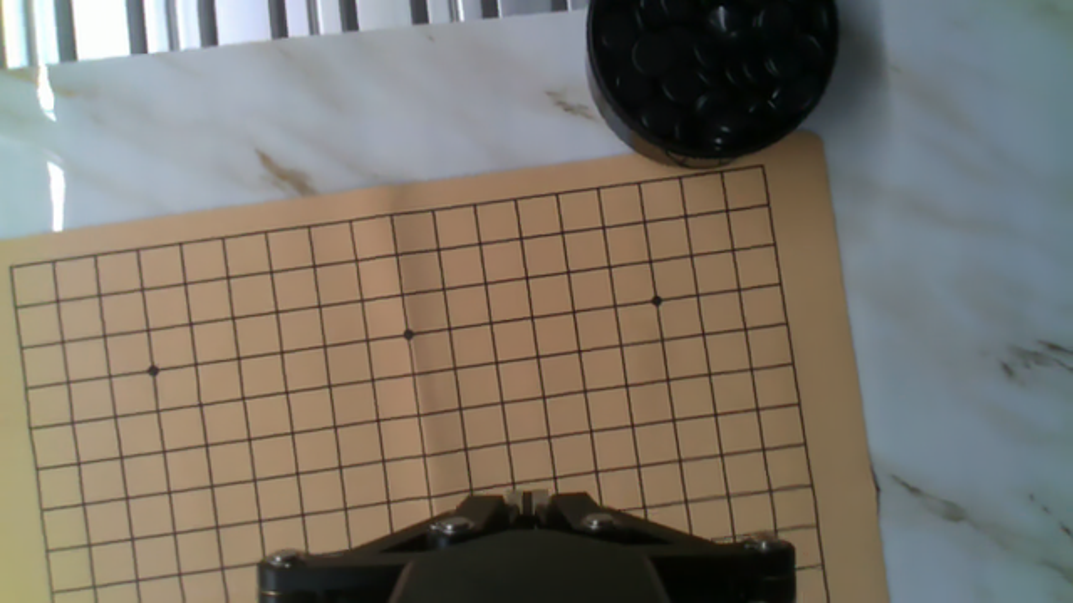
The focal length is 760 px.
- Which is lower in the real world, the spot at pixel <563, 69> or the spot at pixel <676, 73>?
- It's the spot at pixel <563, 69>.
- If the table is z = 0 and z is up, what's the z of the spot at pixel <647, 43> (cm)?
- It's 4.0 cm up.
